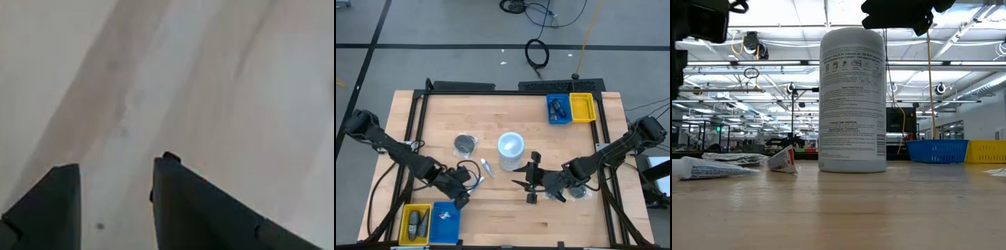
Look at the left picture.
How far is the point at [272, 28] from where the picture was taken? 24.9 cm
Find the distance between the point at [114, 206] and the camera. 20.3 cm
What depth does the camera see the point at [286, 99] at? 25.7 cm
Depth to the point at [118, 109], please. 20.1 cm
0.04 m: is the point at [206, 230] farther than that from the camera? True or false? true
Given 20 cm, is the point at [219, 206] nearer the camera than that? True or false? true
